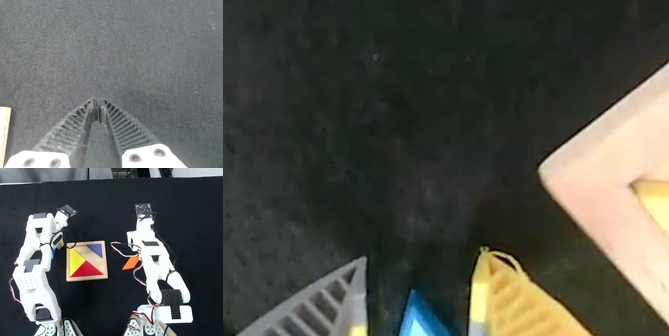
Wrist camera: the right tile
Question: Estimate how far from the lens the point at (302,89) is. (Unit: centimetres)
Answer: around 10.8 cm

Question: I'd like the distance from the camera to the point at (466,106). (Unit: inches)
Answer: around 4.3 in

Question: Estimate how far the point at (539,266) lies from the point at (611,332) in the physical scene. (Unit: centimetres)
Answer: around 2.1 cm

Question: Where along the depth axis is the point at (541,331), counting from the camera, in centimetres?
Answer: around 10.4 cm

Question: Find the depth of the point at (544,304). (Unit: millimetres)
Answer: around 109 mm

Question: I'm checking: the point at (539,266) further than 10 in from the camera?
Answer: no

